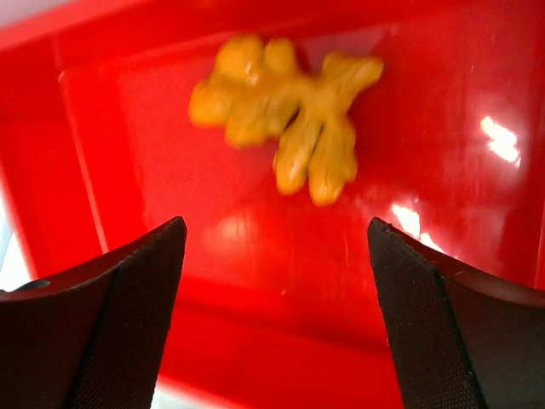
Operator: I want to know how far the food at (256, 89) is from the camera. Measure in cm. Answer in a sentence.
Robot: The camera sees the food at a depth of 21.8 cm.
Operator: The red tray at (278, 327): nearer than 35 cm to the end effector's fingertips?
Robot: yes
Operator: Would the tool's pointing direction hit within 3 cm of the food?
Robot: yes
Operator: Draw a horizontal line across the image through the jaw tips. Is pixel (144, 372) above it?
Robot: No.
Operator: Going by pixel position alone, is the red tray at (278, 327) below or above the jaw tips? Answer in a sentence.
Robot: The red tray at (278, 327) appears below the jaw tips in the frame.
